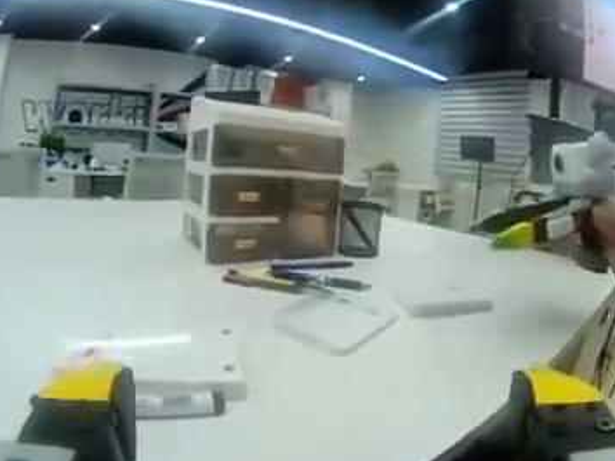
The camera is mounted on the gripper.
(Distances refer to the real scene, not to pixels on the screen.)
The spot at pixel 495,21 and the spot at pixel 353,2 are 5 ft apart.
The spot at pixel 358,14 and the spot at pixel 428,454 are 14 ft apart.
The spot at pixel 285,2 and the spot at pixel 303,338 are 13 ft apart.
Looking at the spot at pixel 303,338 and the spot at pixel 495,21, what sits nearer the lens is the spot at pixel 303,338.
